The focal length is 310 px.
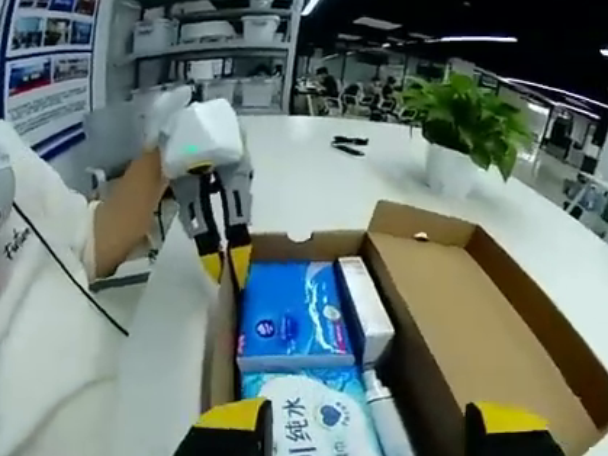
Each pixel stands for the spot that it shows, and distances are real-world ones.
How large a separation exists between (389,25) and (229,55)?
3.661 meters

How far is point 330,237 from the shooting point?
349 millimetres

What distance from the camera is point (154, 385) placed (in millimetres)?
253

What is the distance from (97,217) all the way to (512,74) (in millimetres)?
6141

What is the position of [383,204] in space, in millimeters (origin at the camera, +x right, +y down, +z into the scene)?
(92, -29, 348)

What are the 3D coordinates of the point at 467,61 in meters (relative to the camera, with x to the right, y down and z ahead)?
(2.928, -3.346, 4.659)

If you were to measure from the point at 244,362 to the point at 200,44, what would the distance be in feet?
8.228

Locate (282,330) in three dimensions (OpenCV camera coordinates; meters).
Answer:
(-0.020, 0.086, 0.249)

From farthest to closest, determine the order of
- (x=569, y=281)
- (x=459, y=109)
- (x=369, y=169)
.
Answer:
(x=369, y=169) > (x=459, y=109) > (x=569, y=281)

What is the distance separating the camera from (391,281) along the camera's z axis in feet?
0.891

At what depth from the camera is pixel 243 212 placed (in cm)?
30.4

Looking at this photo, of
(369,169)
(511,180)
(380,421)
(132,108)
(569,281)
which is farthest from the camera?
(132,108)

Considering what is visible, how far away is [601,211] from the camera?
270.5 cm

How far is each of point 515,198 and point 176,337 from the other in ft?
3.444

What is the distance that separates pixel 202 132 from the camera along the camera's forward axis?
227 millimetres

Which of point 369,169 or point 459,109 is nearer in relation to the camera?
point 459,109

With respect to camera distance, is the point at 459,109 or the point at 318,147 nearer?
the point at 459,109

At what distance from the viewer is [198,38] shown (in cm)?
288.8

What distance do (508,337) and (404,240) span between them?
0.168 m

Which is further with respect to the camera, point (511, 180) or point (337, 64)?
point (337, 64)

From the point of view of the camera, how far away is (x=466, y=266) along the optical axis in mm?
332

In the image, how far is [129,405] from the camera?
0.228m

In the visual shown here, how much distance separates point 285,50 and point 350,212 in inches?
82.71
